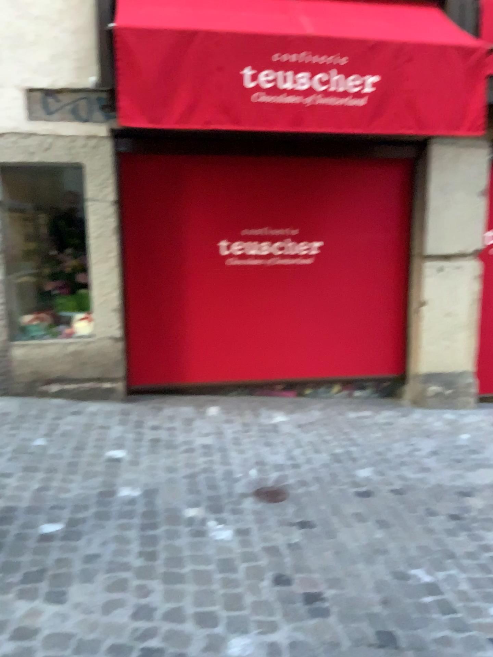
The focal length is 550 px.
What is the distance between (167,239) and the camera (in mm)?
4309

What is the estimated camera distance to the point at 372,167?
14.8 ft

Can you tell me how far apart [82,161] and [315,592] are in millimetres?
3149

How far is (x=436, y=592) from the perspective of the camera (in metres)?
2.21

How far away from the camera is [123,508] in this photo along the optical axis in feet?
8.71

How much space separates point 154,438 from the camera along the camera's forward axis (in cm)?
356

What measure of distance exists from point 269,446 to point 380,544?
1189mm

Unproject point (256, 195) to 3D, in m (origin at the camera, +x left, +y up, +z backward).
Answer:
(-0.09, 1.01, -4.39)

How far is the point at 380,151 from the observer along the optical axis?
445 centimetres

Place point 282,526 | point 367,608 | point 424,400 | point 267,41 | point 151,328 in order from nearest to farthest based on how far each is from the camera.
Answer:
point 367,608 → point 282,526 → point 267,41 → point 151,328 → point 424,400

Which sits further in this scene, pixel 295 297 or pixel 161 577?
pixel 295 297

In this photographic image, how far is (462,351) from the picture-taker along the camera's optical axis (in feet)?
15.2

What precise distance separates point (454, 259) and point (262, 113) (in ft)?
6.94

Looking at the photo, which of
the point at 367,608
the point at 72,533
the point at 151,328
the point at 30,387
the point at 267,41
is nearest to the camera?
the point at 367,608

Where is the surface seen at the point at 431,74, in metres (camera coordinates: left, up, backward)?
(-1.18, 1.57, -3.50)

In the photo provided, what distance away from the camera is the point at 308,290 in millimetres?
4574

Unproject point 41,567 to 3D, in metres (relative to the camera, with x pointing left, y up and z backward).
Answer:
(0.81, -0.97, -2.18)

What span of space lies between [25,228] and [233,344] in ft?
6.36

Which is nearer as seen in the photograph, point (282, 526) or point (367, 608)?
point (367, 608)

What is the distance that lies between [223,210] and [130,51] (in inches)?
57.3

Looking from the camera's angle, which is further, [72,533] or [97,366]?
[97,366]

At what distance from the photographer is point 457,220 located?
14.6ft

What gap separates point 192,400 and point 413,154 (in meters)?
2.68
